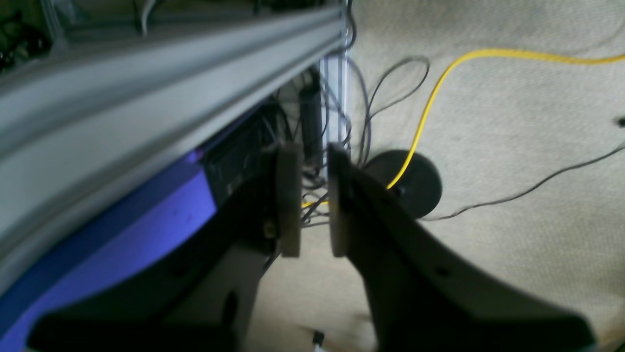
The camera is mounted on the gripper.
range to the point at (583, 97):
51.5 cm
dist the point at (60, 106) to the point at (573, 29):
71.4 cm
camera depth of the point at (560, 174):
60.2 cm
